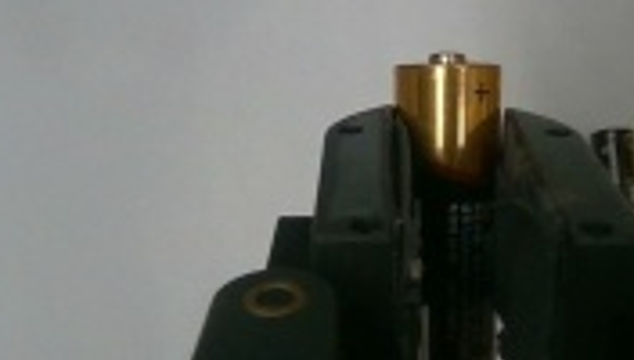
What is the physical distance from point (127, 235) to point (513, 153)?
0.195 meters

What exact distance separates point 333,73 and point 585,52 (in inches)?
3.35

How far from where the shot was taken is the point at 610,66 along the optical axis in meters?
0.254

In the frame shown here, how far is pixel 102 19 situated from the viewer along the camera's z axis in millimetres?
275

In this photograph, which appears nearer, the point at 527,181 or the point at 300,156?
the point at 527,181

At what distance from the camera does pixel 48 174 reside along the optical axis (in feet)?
0.883

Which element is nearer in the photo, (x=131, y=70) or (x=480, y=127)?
(x=480, y=127)

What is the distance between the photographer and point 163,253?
0.261m

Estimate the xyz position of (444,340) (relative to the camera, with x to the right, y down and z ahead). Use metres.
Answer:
(0.015, 0.019, 0.092)

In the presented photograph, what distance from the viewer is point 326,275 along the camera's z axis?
0.073 metres

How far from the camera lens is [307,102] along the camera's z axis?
10.38 inches

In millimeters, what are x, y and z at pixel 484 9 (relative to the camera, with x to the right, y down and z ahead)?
(57, -59, 262)

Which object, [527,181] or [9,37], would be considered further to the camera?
[9,37]

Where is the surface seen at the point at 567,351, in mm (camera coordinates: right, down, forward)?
(23, 16, 72)

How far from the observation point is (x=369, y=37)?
264 millimetres

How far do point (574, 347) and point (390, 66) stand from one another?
0.651 ft

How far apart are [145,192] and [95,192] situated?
0.017 m

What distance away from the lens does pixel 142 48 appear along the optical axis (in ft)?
0.893

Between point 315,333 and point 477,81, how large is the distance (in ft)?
0.134

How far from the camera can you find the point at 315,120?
26.2 centimetres
